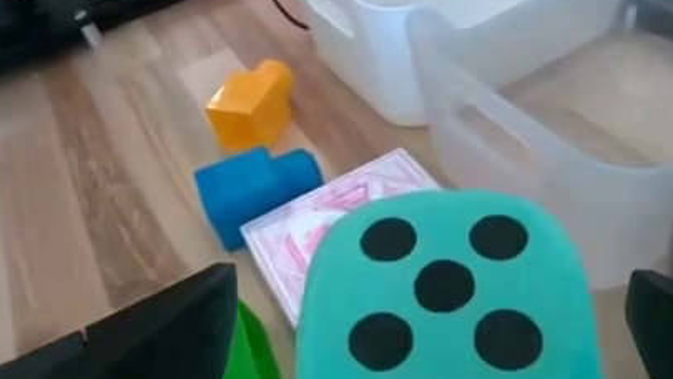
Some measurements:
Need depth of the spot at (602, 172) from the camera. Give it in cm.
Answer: About 16.4 cm.
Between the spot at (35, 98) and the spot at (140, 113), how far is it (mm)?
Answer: Just about 96 mm.
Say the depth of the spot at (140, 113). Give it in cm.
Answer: 37.6 cm.
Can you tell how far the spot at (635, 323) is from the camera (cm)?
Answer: About 10.0 cm from the camera.
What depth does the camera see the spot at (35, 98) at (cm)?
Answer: I'd say 41.3 cm.
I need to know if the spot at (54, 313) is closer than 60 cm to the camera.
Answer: yes
